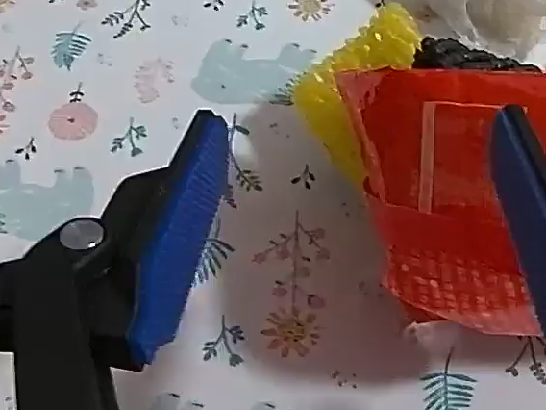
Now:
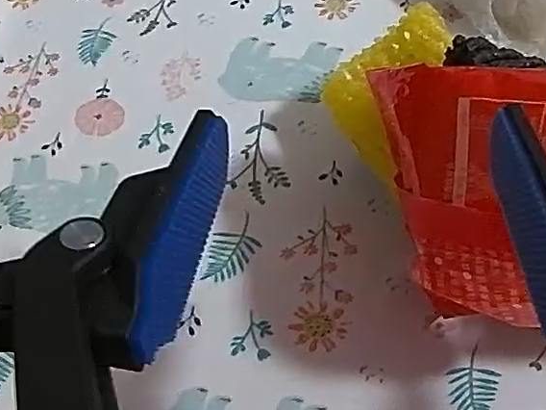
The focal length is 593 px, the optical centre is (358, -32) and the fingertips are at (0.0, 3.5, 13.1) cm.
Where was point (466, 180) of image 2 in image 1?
[432, 186]
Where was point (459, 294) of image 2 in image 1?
[426, 301]
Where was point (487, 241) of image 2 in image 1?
[454, 248]
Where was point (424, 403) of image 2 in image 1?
[398, 409]
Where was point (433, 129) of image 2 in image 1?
[400, 133]
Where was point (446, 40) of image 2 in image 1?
[415, 42]
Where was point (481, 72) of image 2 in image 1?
[448, 75]
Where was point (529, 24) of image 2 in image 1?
[505, 24]
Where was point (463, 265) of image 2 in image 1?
[430, 272]
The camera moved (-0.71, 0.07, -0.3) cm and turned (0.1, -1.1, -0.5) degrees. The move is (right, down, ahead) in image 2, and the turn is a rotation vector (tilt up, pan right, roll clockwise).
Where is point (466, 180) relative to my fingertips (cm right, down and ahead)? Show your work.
In image 1: (432, 186)
Lens distortion: too large to triangulate
Estimated depth ≈ 15.1 cm
Right of the camera ≈ 2.9 cm
Down from the camera ≈ 5.7 cm
Offset = (right, down, depth) − fingertips = (2.9, 5.7, 15.1) − (0.0, 3.5, 13.1) = (2.9, 2.2, 2.0) cm
Between the fingers? no
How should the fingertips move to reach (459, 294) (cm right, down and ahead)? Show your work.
In image 1: (426, 301)
Lens distortion: too large to triangulate
Estimated depth ≈ 14.6 cm
Right of the camera ≈ 2.8 cm
Down from the camera ≈ 9.1 cm
Offset = (right, down, depth) − fingertips = (2.8, 9.1, 14.6) − (0.0, 3.5, 13.1) = (2.8, 5.6, 1.5) cm
Between the fingers? no
